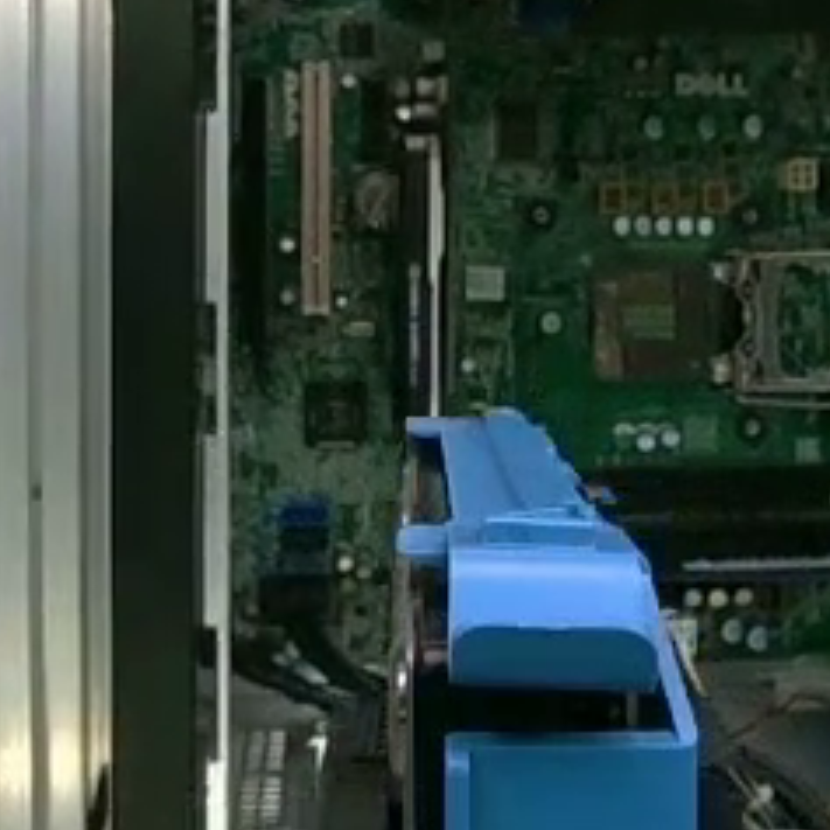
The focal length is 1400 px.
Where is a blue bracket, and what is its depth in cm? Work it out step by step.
Position in the image: (569, 824)
Opposite edges: (446, 748), (694, 726)
Span in the image = √((694 - 446)² + (748 - 726)²) = 249 px
Actual span ≈ 2.2 cm
Depth = focal length · actual span / span in the image = 1400 · 2.2 / 249 = 12.4 cm
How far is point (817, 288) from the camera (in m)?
0.493
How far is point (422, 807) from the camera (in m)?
0.122
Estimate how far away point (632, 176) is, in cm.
48.9
